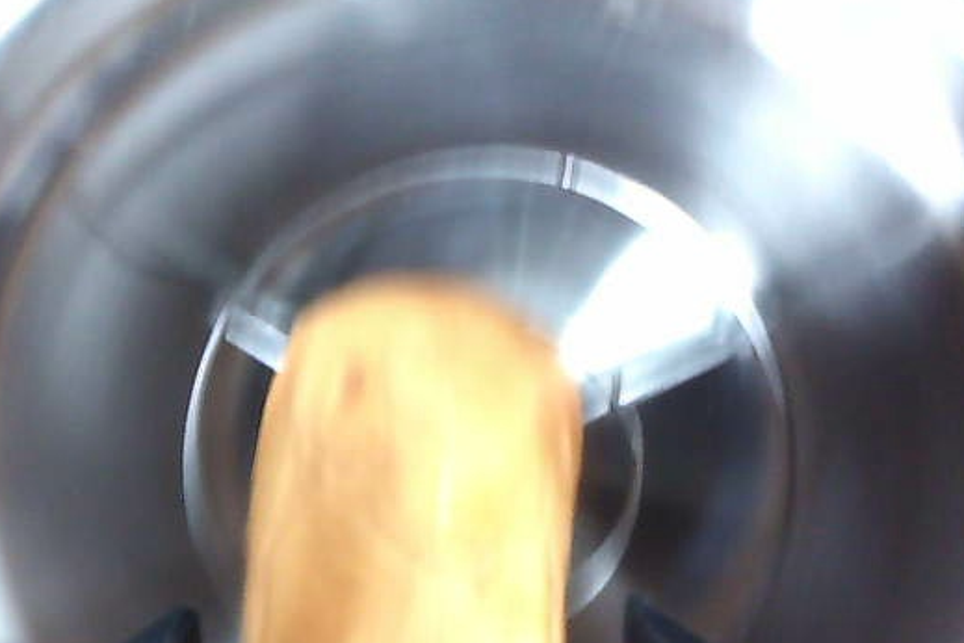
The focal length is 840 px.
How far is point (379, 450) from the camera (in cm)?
10.4
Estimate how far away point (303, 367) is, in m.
0.11
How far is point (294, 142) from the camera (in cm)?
17.3
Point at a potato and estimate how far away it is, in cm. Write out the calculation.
Location: (415, 584)
Edges: (246, 571), (566, 597)
Apparent span = √((566 − 246)² + (597 − 571)²) = 321 px
True span ≈ 4.3 cm
Distance from the camera = focal length × true span / apparent span = 840 × 4.3 / 321 = 11.3 cm
